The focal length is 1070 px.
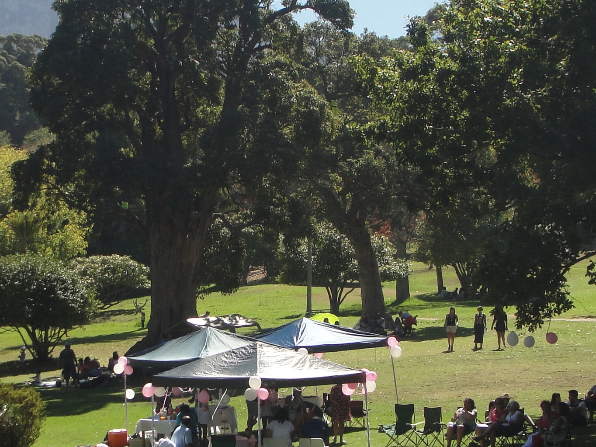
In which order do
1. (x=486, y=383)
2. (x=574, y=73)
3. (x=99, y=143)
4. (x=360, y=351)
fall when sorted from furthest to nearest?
(x=360, y=351), (x=99, y=143), (x=486, y=383), (x=574, y=73)

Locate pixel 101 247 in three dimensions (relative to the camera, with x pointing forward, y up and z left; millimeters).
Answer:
(77304, -1788, 14358)

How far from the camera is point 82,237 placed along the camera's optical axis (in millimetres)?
68056

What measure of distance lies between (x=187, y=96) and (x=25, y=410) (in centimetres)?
2158

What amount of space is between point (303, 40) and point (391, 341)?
25.2m

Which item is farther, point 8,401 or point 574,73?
point 8,401

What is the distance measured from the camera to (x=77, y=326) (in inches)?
1758

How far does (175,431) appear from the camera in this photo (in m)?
21.1

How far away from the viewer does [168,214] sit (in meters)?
39.6

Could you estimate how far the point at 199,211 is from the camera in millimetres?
39909

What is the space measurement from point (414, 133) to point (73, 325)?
81.0 ft

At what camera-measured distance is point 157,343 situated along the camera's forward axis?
3881 cm

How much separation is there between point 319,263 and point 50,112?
25733mm

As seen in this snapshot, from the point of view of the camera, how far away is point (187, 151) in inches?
1688

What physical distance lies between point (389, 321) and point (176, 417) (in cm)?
2802

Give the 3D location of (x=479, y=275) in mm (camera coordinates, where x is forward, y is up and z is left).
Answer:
(20301, -958, -3338)

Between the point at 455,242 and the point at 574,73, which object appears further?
the point at 455,242

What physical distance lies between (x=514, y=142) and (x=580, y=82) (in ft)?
5.07

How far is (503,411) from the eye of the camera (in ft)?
75.3

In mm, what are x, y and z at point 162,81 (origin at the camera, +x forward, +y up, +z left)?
(40740, 5444, 5179)

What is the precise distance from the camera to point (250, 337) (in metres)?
27.0

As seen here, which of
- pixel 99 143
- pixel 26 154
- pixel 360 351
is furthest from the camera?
pixel 26 154

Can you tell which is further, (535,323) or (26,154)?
(26,154)
